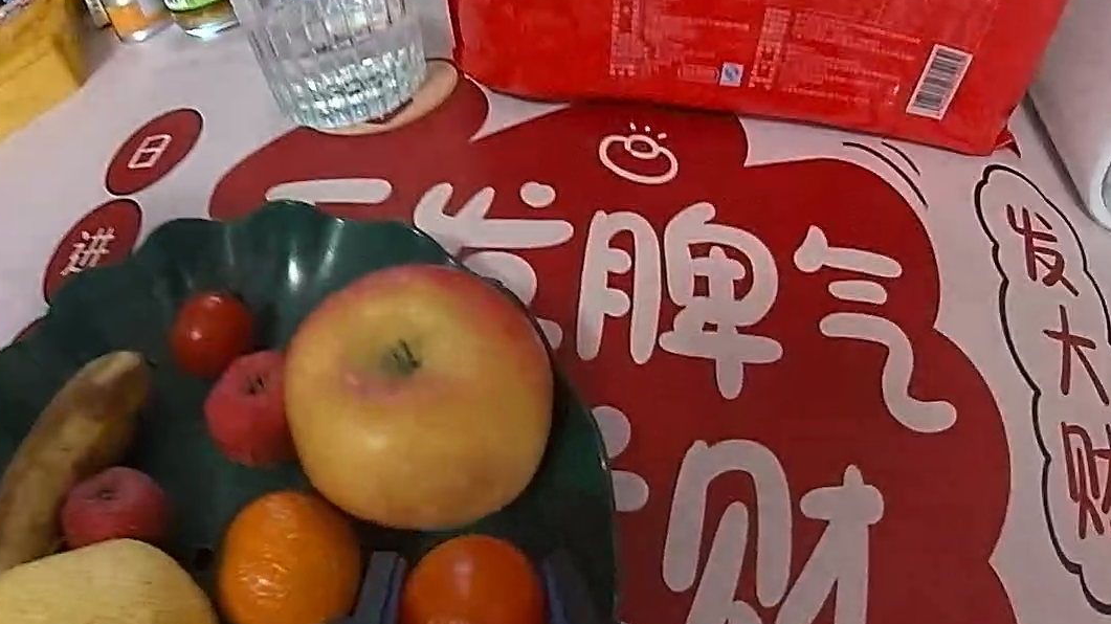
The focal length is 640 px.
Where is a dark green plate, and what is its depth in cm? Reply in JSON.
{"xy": [220, 262], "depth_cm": 21.0}
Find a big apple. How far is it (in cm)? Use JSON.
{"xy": [419, 398], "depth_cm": 13.5}
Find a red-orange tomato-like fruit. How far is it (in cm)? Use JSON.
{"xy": [470, 616], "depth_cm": 10.3}
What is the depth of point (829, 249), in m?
0.21
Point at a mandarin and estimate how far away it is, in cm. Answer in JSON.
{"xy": [288, 571], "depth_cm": 14.1}
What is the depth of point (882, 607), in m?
0.16
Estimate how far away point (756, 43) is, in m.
0.21
